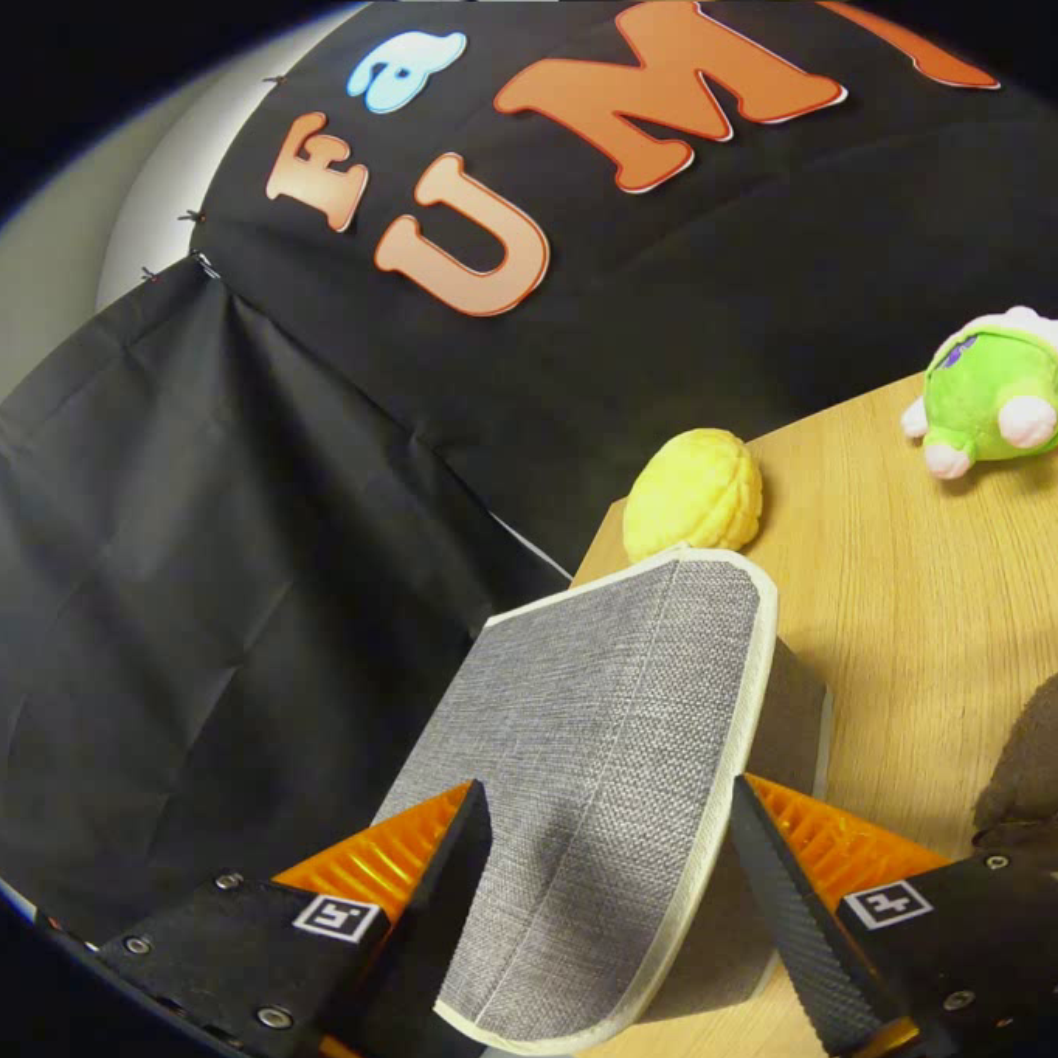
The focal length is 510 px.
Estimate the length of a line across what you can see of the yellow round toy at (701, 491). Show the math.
Physical size ≈ 15.1 cm
Opposite edges: (620, 501), (764, 484)
Apparent size = √((764 - 620)² + (501 - 484)²) = 145 px
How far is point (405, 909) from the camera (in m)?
0.074
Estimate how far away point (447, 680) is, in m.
0.893
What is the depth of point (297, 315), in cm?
80.0
